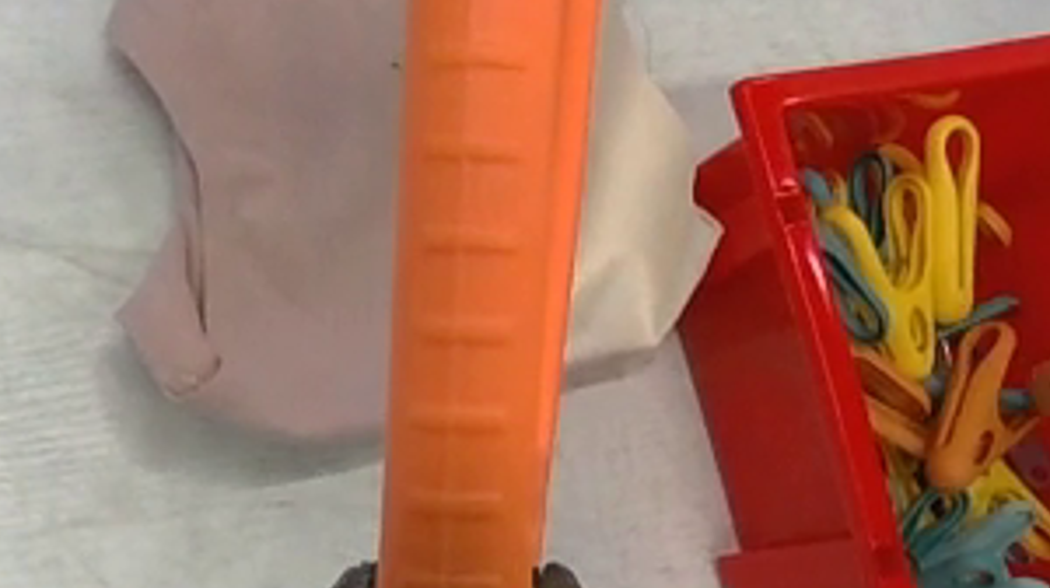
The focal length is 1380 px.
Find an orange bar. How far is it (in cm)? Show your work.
Location: (481, 278)
Opposite edges: (391, 342), (562, 353)
Apparent size = √((562 − 391)² + (353 − 342)²) = 171 px
True size ≈ 1.2 cm
Distance = focal length × true size / apparent size = 1380 × 1.2 / 171 = 9.7 cm
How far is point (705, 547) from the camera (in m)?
0.404
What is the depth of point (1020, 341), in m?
0.418
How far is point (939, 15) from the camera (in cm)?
47.1
